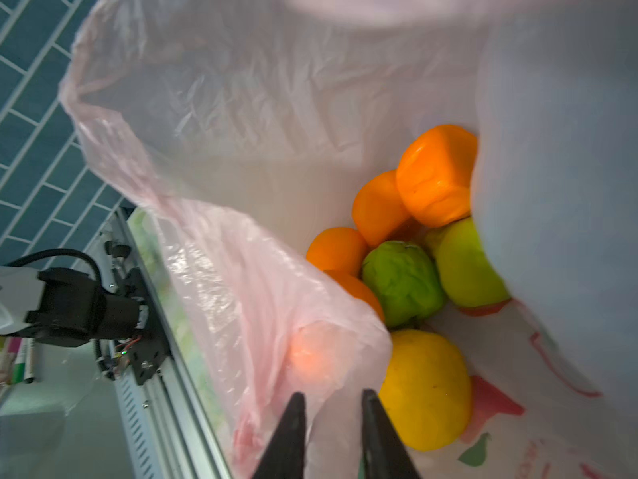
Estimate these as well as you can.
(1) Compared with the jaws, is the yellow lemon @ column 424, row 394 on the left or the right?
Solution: right
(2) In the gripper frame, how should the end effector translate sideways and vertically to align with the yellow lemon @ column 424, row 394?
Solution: right: 6.3 centimetres, down: 6.6 centimetres
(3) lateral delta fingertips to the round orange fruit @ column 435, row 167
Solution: right: 8.0 centimetres
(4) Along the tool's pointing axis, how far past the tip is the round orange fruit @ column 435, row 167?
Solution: 13.7 centimetres
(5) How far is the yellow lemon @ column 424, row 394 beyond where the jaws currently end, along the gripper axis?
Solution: 5.3 centimetres
